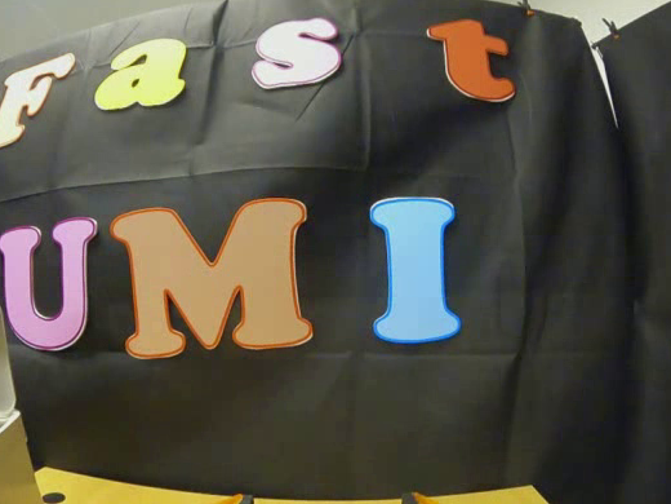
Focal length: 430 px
point x=589, y=301 observed depth: 28.2 inches.
Distance (point x=554, y=365, point x=546, y=370): 0.8 inches.
camera range to point x=554, y=365: 27.6 inches.
point x=546, y=370 depth estimate: 27.6 inches.
distance from camera to point x=616, y=356: 27.4 inches.
depth to point x=618, y=204: 29.2 inches.
Euclidean distance point x=616, y=356 to point x=305, y=288: 24.9 inches.
